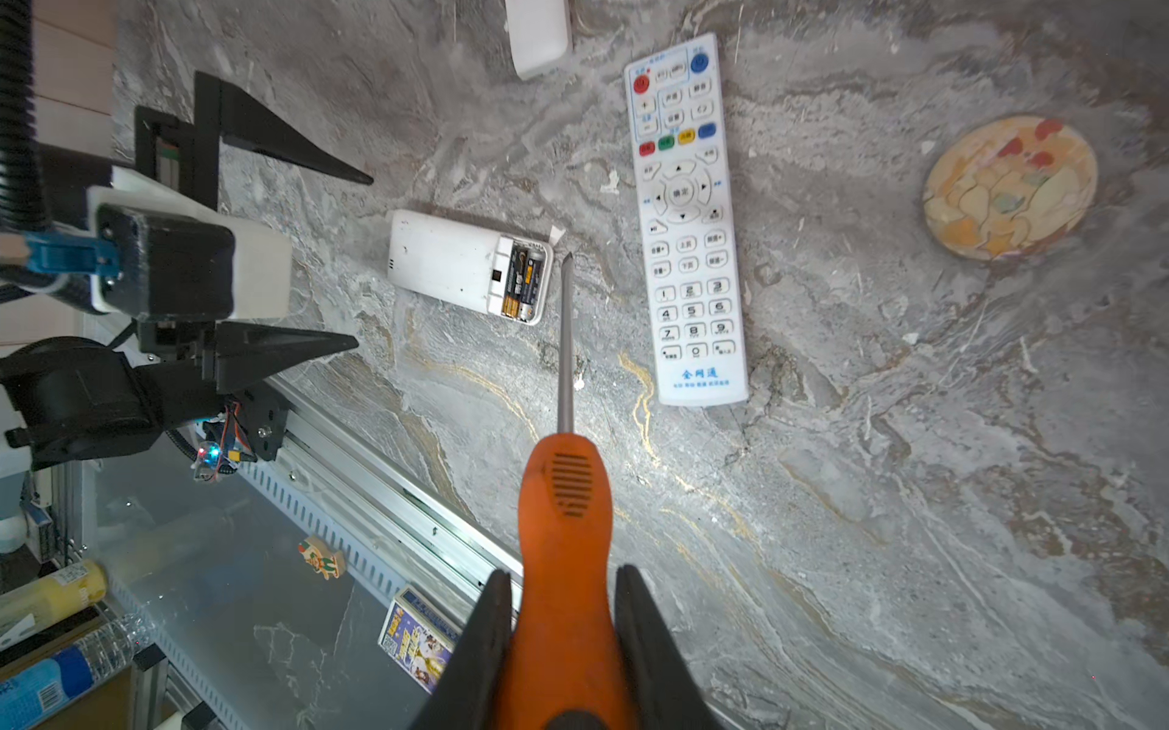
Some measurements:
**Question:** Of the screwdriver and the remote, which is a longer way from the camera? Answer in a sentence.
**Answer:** Given the screwdriver and the remote, the farther one from the lens is the remote.

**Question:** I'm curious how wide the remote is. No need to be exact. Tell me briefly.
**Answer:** The true width of the remote is 5 centimeters.

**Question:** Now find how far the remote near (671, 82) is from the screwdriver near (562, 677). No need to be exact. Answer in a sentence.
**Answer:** The screwdriver near (562, 677) and the remote near (671, 82) are 25 centimeters apart.

